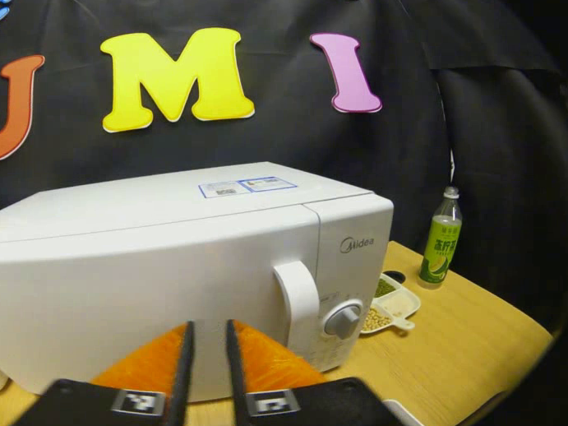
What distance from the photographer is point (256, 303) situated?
0.166 m

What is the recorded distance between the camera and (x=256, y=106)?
585mm

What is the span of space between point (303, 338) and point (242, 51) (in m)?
0.672

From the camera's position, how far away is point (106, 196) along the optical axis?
0.206 metres

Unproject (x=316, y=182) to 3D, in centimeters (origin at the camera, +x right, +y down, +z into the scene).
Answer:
(3.2, -3.3, 24.7)

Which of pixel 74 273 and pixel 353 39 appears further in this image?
pixel 353 39

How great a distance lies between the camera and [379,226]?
7.48 inches

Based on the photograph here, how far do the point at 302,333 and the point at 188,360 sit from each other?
3.37 inches

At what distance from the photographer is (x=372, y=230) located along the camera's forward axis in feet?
0.616

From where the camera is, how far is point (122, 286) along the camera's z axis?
121 mm

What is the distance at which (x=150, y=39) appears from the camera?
0.424 metres

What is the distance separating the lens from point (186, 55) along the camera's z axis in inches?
18.73

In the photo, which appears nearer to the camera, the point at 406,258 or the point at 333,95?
the point at 406,258

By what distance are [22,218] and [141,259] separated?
148 mm

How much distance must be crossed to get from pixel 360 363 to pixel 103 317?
1.034 feet

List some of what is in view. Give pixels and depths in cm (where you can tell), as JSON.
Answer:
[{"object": "wooden table", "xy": [473, 347]}, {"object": "round knob", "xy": [343, 320], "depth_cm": 20.5}]

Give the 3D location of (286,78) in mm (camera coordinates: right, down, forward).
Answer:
(27, -387, 595)

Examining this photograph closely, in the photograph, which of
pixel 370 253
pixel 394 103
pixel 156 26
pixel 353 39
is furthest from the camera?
pixel 394 103
